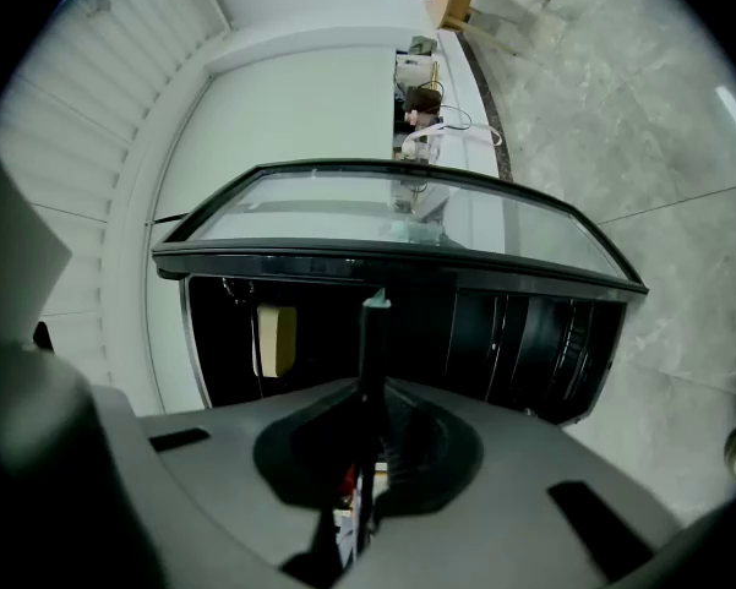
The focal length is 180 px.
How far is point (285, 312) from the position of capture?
37.7 cm

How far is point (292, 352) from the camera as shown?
413mm

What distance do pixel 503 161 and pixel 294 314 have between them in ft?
3.882

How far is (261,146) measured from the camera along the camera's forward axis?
2.950ft

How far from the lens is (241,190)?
35.0 centimetres

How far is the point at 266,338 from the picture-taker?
1.145 feet

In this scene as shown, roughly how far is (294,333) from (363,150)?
1.033 metres

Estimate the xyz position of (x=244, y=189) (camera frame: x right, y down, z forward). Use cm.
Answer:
(-29.6, -24.7, 35.7)

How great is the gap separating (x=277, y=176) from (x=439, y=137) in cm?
84.5

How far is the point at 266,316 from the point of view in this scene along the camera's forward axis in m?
0.350

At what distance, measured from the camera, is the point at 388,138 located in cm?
87.2

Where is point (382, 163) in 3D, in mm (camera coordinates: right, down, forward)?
(34, -319, 390)

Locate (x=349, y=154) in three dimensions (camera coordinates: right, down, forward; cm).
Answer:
(-10.9, -78.7, 88.7)

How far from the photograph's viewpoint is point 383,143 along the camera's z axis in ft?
2.872

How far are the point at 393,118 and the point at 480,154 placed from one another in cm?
59.4

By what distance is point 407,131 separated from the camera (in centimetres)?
100.9
